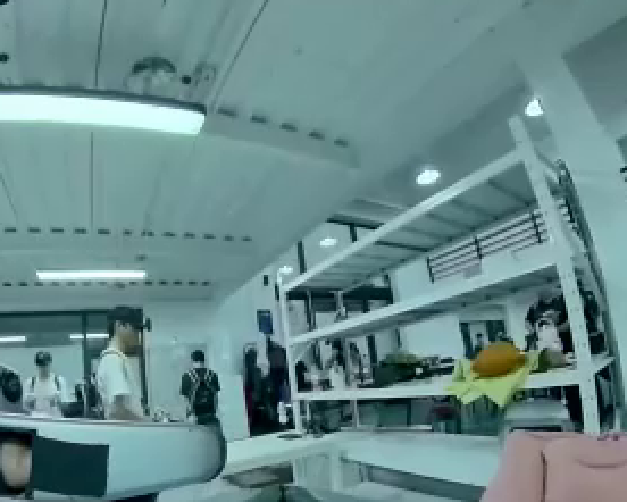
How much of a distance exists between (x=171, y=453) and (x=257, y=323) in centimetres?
553.4

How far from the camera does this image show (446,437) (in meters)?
1.872

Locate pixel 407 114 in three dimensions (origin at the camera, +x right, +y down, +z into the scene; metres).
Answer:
(0.688, -1.012, 2.506)

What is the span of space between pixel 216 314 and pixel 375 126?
3814mm

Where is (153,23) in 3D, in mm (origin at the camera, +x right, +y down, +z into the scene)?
(-788, -1208, 1578)

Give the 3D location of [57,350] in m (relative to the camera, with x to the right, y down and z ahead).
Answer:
(-3.719, 1.310, 4.081)

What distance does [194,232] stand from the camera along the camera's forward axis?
12.724ft

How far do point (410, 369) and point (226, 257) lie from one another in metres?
3.026

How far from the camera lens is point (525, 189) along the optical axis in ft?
5.184

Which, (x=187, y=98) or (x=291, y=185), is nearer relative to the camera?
(x=187, y=98)

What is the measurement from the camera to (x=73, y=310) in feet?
14.403

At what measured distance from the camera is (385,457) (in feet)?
5.459

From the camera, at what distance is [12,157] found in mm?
2047

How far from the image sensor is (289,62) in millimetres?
2008

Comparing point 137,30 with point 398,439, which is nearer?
point 137,30

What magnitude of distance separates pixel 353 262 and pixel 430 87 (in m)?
1.301

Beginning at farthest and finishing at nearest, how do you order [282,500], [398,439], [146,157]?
[146,157]
[398,439]
[282,500]

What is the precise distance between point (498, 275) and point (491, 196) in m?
0.506

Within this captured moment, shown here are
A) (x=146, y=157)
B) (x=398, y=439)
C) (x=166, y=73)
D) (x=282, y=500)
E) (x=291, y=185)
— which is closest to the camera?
(x=282, y=500)

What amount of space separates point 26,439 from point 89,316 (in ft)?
18.085

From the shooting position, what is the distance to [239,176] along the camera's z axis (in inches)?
119.51

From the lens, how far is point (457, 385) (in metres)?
1.350
